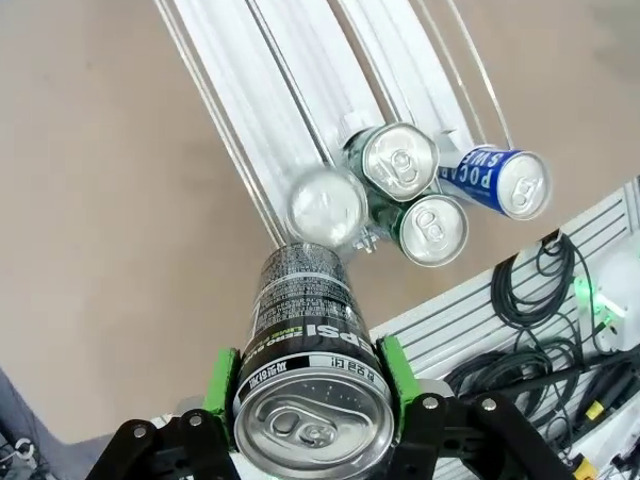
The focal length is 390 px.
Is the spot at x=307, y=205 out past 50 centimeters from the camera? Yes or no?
No.

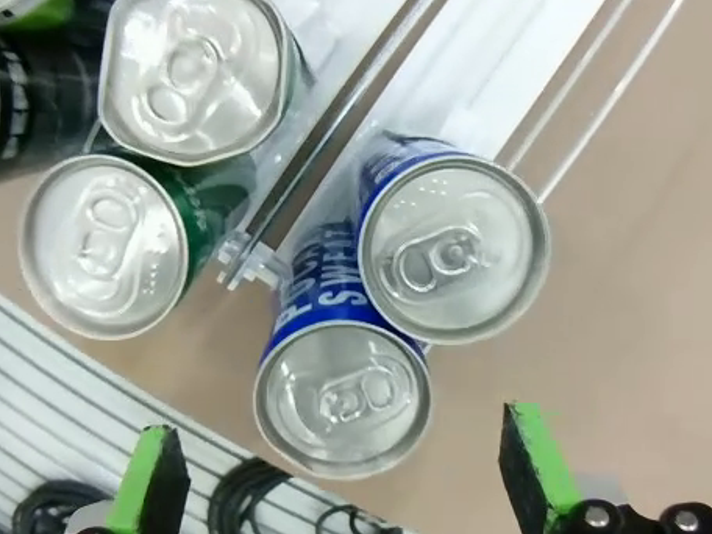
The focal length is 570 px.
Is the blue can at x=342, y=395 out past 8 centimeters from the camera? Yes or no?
Yes.

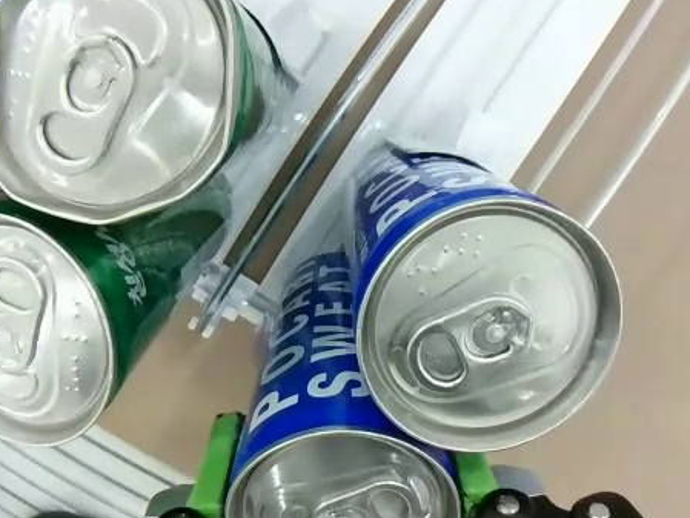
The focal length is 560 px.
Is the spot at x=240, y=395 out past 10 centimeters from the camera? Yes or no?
Yes.

